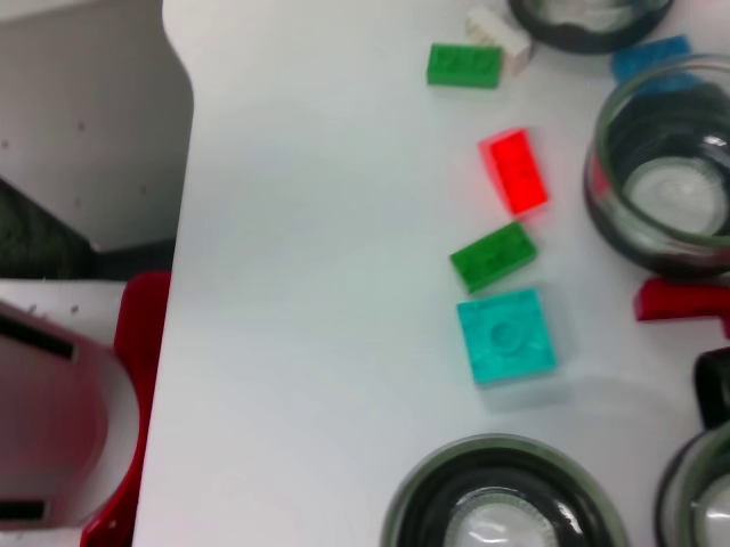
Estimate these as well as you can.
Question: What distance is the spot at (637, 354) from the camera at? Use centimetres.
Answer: 26.8

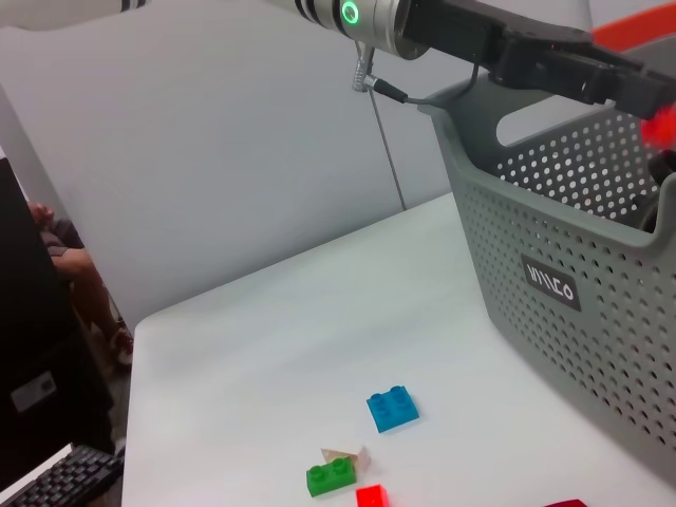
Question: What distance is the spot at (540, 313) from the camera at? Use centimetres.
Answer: 40.9

